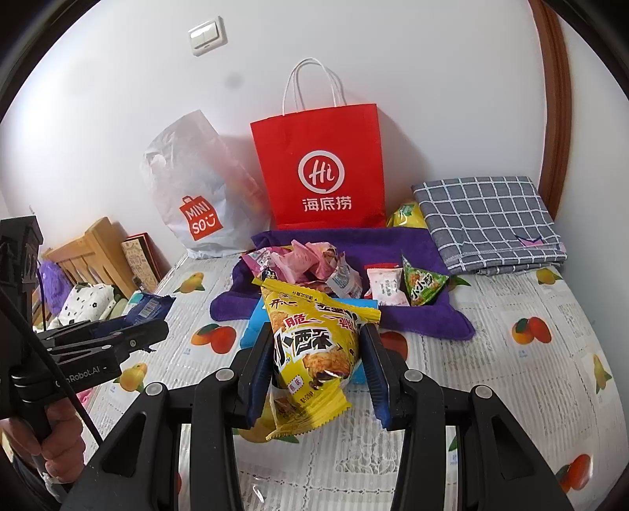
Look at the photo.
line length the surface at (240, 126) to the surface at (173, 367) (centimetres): 50.1
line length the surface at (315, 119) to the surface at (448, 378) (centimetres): 43.1
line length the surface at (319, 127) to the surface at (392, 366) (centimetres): 39.2
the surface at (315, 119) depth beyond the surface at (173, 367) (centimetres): 5.5
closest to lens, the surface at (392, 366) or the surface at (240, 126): surface at (392, 366)
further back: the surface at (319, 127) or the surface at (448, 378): surface at (319, 127)
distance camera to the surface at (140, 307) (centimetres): 17.3
